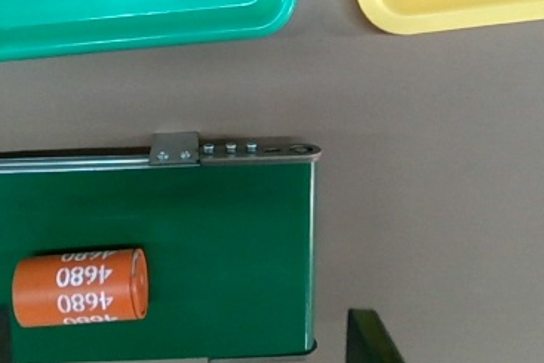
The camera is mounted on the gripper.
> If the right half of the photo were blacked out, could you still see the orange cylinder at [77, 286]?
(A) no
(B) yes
B
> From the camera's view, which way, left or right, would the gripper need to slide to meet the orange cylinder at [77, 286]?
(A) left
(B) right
A
